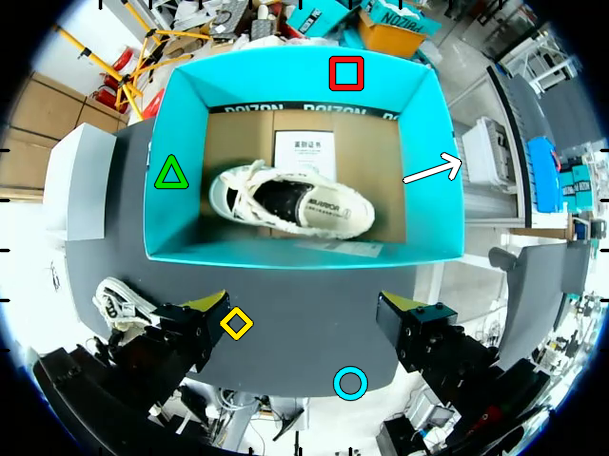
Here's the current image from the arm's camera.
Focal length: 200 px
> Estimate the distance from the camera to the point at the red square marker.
approximately 23.9 centimeters
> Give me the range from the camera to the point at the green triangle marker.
approximately 24.0 centimeters
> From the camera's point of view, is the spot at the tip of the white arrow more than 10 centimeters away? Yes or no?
yes
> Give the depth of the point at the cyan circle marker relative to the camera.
approximately 35.4 centimeters
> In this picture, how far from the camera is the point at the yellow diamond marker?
approximately 35.0 centimeters
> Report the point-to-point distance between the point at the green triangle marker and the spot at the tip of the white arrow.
approximately 39.8 centimeters
